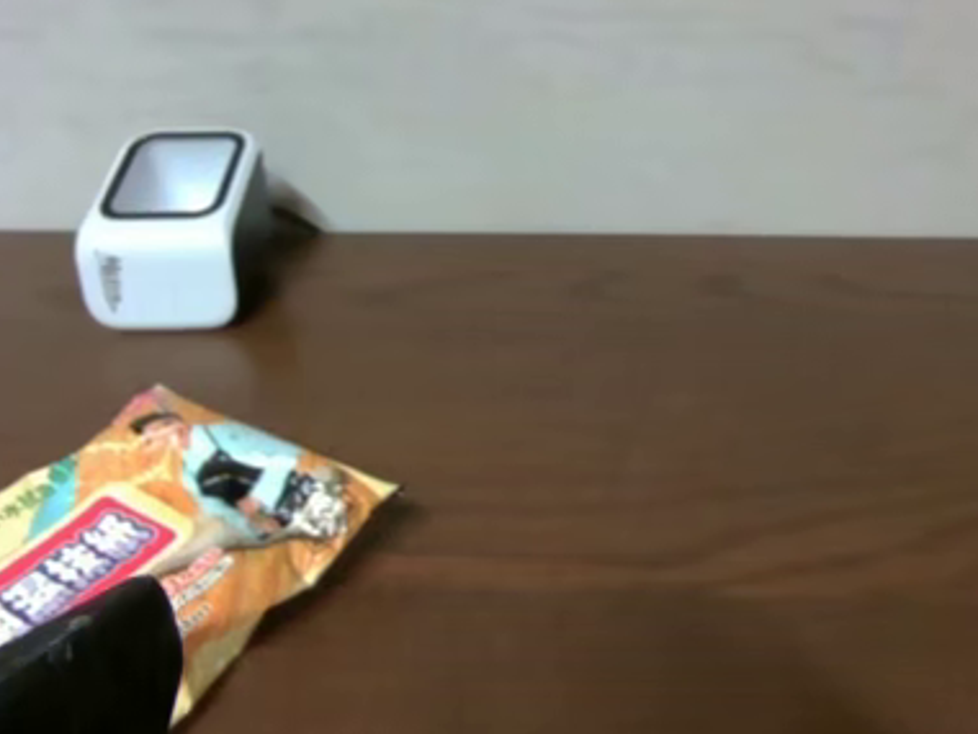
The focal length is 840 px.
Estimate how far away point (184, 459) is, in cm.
30.9
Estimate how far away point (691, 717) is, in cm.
26.6
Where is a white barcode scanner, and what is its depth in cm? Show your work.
Pixel: (178, 220)
Opposite edges: (99, 320), (256, 147)
Span in pixels = sqrt((256 - 99)^2 + (320 - 147)^2) = 234 px
Physical span: about 13.6 cm
Depth = focal length * physical span / span in pixels = 840 * 13.6 / 234 = 48.8 cm
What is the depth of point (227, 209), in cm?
46.7
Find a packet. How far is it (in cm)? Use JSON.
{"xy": [191, 503], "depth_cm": 30.1}
